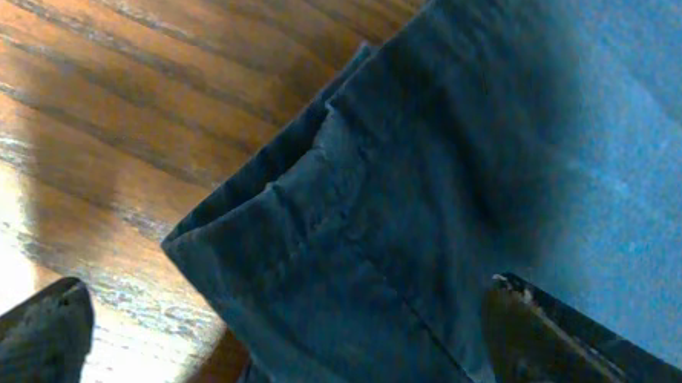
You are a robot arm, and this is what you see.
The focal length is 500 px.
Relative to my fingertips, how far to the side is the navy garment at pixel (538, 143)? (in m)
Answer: 0.073 right
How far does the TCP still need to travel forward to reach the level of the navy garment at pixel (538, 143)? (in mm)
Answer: 57
